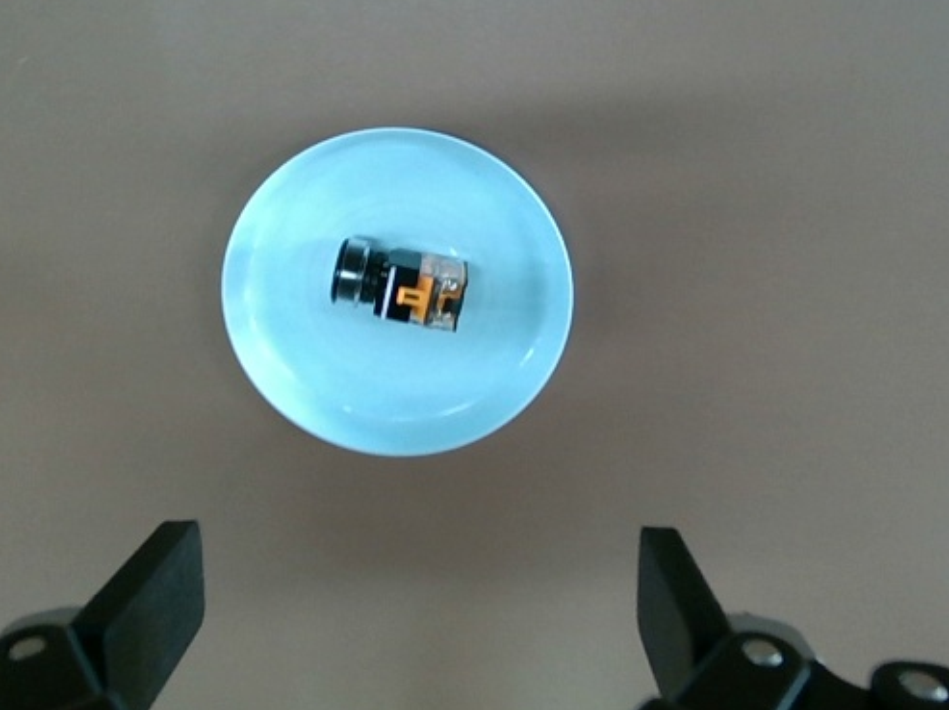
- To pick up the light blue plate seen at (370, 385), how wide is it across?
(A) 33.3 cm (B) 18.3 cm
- B
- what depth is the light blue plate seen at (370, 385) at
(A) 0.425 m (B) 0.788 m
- A
